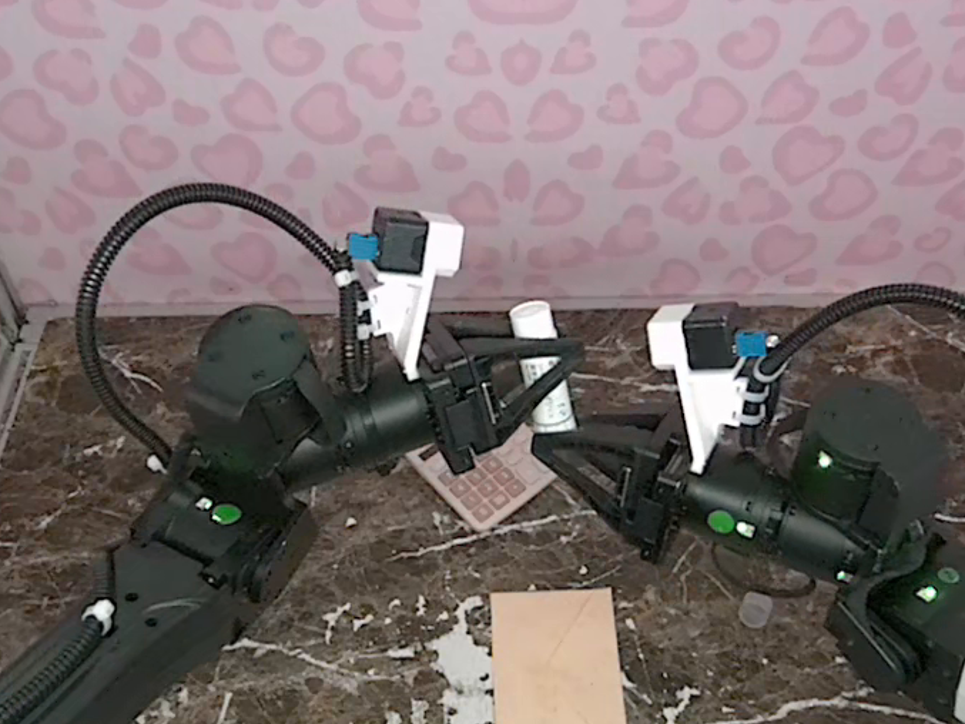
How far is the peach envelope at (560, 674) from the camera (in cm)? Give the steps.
Edges: (495, 677), (626, 672)
True size ≈ 11.6 cm
Size in pixels = √((626 - 495)² + (677 - 672)²) = 131 px
Focal length ≈ 1070 px
Depth = focal length × true size / size in pixels = 1070 × 11.6 / 131 = 94.7 cm
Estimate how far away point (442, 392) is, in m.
0.588
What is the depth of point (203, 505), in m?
0.584
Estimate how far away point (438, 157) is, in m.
1.122
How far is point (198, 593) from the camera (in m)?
0.536
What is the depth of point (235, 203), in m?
0.567
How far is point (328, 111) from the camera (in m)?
1.071
